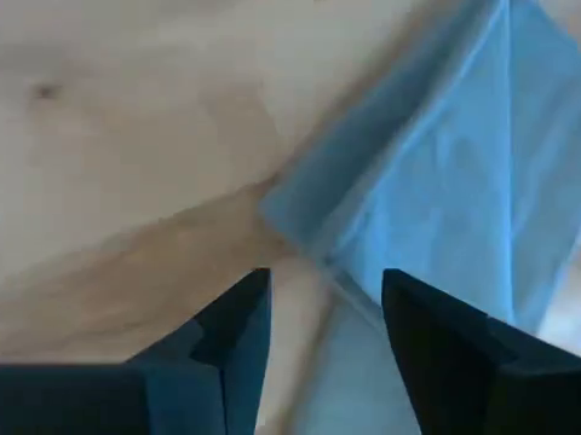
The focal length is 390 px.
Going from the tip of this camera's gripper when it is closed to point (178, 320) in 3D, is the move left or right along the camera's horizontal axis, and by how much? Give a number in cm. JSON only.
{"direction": "left", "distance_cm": 4.9}

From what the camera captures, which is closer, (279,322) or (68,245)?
(68,245)

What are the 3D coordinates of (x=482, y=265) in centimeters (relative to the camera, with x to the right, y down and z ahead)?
(8.3, 2.1, 16.6)

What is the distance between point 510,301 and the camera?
178 mm

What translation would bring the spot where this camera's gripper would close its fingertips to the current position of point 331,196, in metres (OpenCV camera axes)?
(0.002, -0.028, 0.030)

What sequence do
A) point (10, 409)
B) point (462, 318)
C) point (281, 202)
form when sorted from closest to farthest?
point (10, 409) → point (462, 318) → point (281, 202)

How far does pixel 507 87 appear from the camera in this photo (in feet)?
0.517

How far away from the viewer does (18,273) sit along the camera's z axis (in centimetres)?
11.1

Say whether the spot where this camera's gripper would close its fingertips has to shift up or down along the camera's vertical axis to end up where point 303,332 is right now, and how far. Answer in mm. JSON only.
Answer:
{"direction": "down", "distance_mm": 24}

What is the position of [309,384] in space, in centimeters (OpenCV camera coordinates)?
(0.8, 6.7, 15.5)

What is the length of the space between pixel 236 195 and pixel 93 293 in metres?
0.053

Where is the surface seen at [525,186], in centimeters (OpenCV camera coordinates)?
(10.7, -1.4, 17.4)

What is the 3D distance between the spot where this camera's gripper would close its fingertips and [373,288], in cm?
4.4

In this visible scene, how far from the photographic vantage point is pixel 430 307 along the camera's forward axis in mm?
79

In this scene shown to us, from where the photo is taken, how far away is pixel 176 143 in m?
0.119

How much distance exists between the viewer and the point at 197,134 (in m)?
0.121

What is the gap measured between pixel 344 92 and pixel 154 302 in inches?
3.74

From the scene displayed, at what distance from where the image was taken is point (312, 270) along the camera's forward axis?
145 millimetres

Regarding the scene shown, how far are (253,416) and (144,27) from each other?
0.343 feet

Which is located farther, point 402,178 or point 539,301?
point 539,301

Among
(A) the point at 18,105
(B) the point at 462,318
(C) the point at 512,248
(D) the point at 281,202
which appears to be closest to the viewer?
(B) the point at 462,318

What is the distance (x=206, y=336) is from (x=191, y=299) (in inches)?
2.68

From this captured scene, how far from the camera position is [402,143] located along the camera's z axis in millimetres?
142

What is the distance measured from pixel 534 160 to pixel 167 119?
15.7cm

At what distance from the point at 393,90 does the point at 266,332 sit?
0.097 meters

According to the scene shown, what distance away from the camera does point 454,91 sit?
0.479ft
